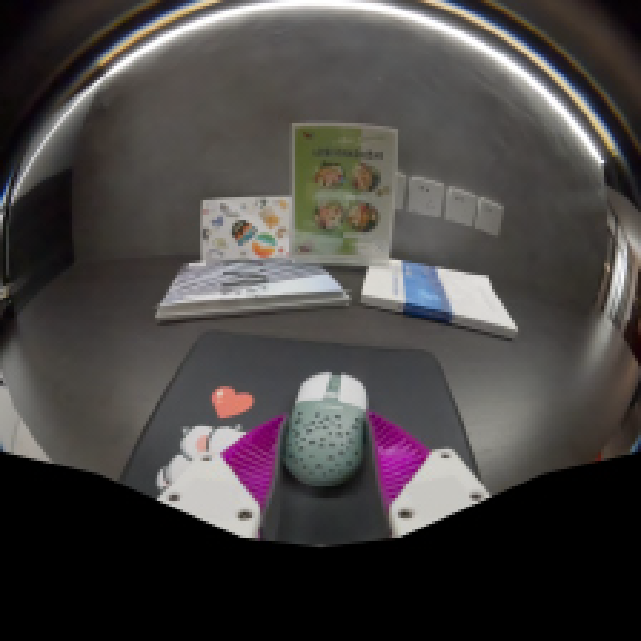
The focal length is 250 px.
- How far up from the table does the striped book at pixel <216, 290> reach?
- 0.018 meters
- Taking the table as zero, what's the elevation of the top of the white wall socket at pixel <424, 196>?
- 0.228 meters
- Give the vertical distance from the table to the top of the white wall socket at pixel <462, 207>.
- 0.227 meters
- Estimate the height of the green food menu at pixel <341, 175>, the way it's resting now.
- 0.305 meters
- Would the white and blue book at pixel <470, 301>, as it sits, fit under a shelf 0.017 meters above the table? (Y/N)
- N
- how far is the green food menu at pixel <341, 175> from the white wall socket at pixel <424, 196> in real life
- 0.218 meters
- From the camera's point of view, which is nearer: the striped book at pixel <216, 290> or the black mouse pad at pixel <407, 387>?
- the black mouse pad
